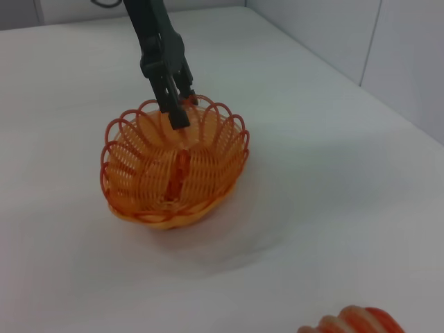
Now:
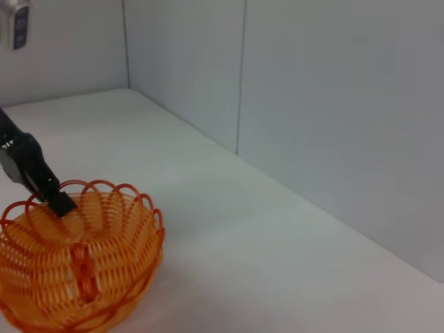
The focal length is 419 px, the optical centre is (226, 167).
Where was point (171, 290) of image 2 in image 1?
[286, 213]
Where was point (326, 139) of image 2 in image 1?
out of view
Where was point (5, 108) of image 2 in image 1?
[128, 18]
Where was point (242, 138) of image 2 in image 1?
[370, 69]
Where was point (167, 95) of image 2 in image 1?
[288, 16]
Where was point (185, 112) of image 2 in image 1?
[306, 37]
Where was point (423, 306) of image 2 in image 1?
out of view
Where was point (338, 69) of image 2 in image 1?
out of view
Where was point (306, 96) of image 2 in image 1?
out of view
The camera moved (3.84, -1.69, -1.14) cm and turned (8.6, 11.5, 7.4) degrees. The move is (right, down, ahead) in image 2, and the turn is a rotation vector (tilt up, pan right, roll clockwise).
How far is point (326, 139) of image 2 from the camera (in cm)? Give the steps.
Match in image 1: out of view, so can't triangulate
Depth ≈ 49.0 cm
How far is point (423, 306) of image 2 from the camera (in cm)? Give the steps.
Match in image 1: out of view, so can't triangulate
Depth ≈ 39.5 cm
